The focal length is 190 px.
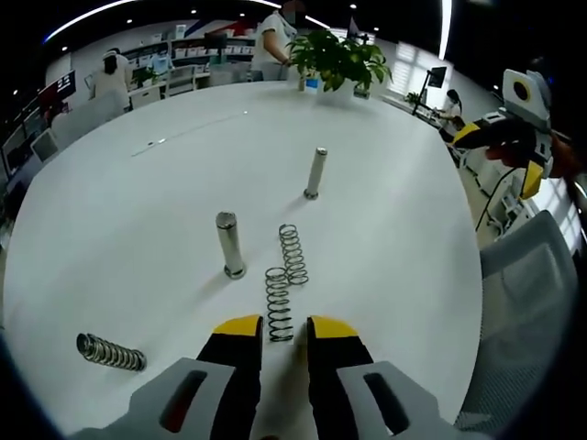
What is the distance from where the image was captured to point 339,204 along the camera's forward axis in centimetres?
21.2

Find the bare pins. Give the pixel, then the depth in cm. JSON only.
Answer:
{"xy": [229, 245], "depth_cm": 11.1}

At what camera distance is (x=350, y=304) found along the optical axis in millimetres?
135

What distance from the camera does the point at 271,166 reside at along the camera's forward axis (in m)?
0.248

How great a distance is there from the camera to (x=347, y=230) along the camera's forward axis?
0.187 meters

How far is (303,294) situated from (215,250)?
0.079 meters

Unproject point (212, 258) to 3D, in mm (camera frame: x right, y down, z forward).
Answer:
(-62, 24, 147)

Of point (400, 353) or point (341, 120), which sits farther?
point (341, 120)

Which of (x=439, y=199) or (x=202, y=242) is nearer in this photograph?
(x=202, y=242)

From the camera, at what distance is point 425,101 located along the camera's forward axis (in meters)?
1.696

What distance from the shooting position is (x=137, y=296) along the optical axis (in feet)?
0.367

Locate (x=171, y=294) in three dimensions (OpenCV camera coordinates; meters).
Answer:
(-0.088, 0.049, 0.121)

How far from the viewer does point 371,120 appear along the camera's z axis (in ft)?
1.856

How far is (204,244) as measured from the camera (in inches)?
6.10

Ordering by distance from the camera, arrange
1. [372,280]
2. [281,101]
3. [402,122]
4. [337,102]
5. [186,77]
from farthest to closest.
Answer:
[186,77] → [402,122] → [337,102] → [281,101] → [372,280]

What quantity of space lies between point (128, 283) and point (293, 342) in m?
0.140

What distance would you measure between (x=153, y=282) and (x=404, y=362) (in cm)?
20.6

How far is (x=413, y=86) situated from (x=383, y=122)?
503.9 centimetres
